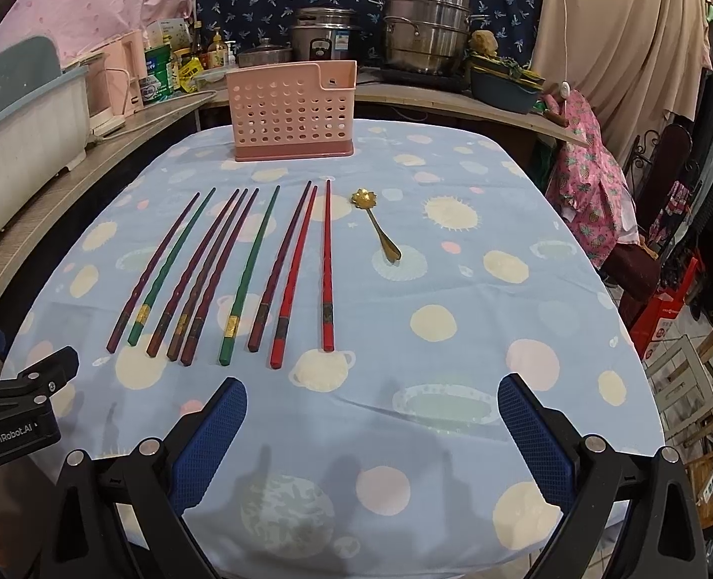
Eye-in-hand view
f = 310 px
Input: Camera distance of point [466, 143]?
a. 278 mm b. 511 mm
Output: b
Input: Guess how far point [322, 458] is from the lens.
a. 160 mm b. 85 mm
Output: a
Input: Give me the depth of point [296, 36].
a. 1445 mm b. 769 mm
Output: b
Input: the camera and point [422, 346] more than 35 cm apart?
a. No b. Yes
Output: a
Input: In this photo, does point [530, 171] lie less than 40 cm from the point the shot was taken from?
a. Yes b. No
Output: b
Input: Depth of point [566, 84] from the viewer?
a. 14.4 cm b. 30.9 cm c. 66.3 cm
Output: c
